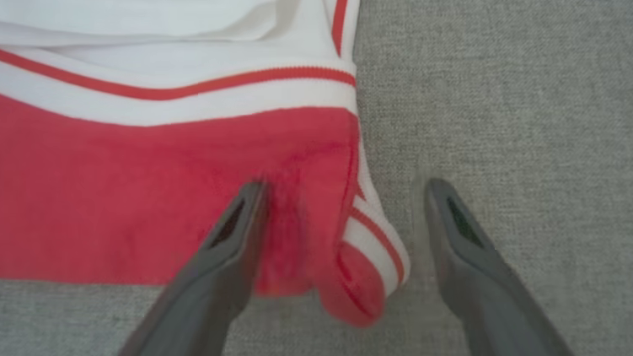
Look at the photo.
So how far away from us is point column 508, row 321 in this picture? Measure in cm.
6.7 cm.
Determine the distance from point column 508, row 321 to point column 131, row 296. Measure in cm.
10.1 cm.
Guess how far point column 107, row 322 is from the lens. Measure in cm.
12.4 cm.
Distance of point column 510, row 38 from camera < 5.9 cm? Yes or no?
No.
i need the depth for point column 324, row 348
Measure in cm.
11.1 cm.
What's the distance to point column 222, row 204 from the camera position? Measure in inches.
4.7 in.
